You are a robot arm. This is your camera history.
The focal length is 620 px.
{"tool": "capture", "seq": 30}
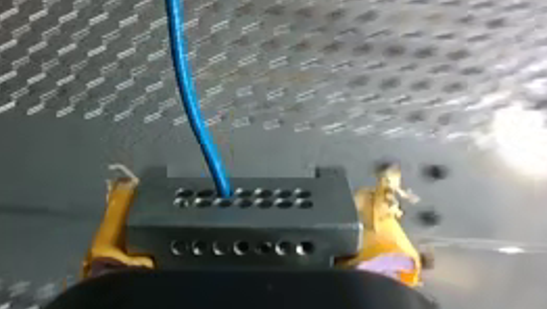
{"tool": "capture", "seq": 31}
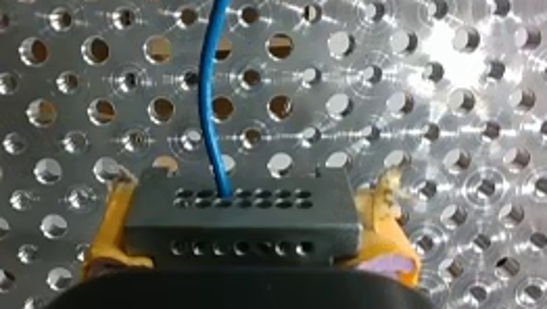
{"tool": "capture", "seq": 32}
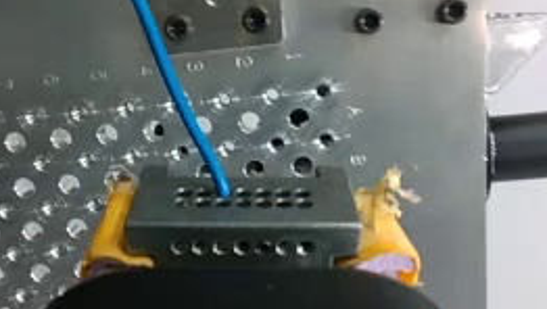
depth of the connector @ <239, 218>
Approximately 11.6 centimetres
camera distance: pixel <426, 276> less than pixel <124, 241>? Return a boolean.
False
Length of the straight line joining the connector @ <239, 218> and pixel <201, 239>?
Approximately 0.8 centimetres
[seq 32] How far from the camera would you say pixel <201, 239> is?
Approximately 11.5 centimetres
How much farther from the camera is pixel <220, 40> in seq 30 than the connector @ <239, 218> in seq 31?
29.1 centimetres
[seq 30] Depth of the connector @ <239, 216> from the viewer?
Approximately 11.5 centimetres
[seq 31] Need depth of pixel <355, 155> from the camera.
Approximately 21.8 centimetres
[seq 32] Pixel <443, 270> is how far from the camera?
Approximately 26.8 centimetres
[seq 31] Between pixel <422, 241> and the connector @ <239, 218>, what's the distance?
Approximately 13.1 centimetres
